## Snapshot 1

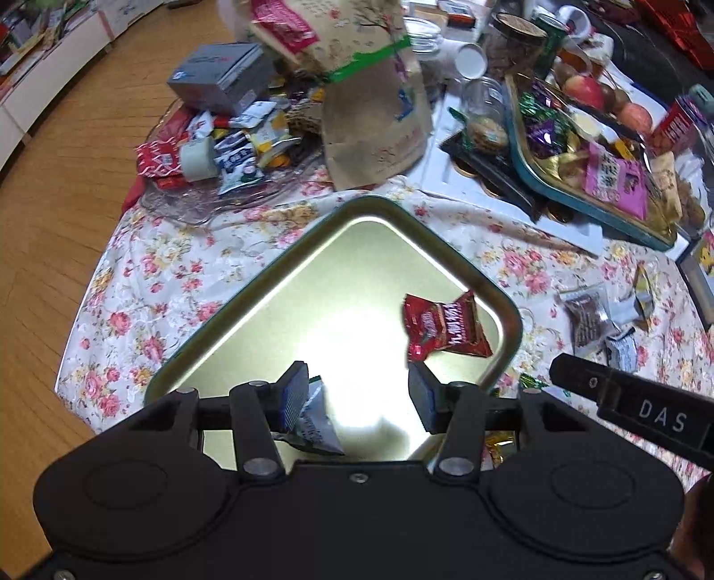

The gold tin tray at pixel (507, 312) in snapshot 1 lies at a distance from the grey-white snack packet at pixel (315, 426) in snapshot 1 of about 192 mm.
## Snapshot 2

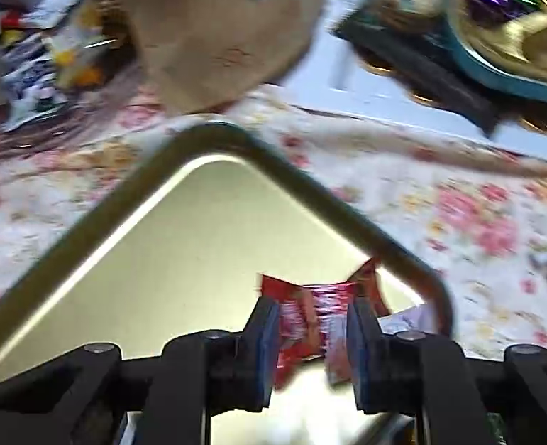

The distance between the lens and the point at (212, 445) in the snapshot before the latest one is 245 mm.
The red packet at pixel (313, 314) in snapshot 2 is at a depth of 265 mm.
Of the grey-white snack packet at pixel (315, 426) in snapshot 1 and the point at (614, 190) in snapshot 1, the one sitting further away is the point at (614, 190) in snapshot 1.
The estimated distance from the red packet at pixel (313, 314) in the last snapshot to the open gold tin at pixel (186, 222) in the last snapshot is 107 mm.
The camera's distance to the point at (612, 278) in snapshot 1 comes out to 308 mm.
